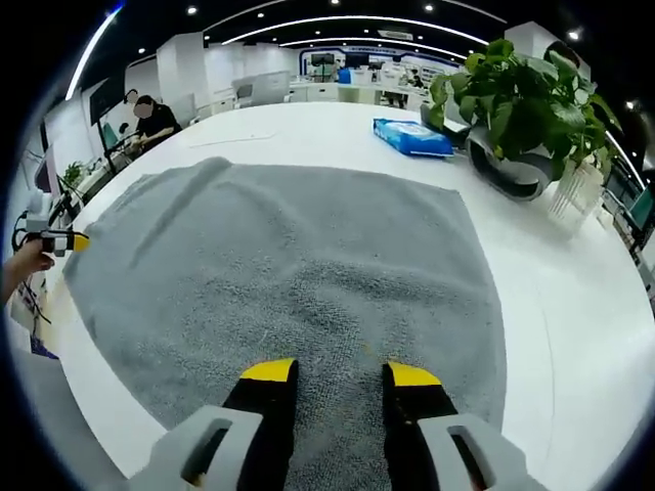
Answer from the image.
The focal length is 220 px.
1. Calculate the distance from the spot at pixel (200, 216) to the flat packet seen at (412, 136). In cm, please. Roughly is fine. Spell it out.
thirty-five centimetres
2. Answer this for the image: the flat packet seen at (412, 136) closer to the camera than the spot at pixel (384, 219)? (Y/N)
N
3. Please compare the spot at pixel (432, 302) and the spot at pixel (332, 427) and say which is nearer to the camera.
the spot at pixel (332, 427)
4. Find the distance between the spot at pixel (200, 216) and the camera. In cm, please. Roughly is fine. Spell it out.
twenty-one centimetres
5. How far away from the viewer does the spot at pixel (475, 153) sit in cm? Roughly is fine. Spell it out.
twenty-nine centimetres
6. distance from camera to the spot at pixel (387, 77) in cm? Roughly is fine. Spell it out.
two hundred six centimetres
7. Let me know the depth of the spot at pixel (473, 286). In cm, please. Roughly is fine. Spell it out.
fifteen centimetres
